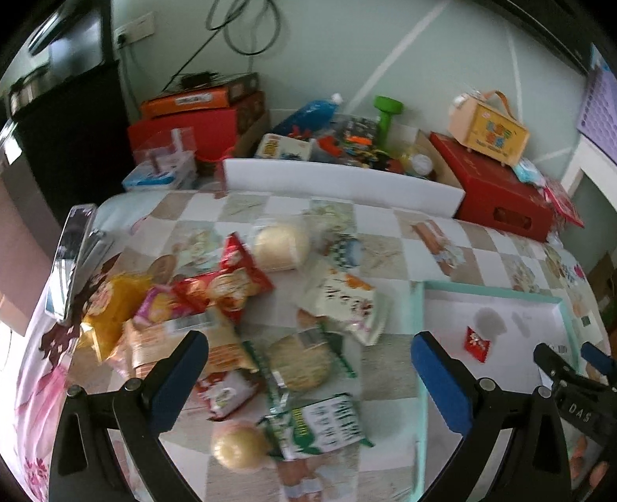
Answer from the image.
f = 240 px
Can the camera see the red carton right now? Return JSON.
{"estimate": true}
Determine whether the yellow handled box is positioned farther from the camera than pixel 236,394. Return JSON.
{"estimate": true}
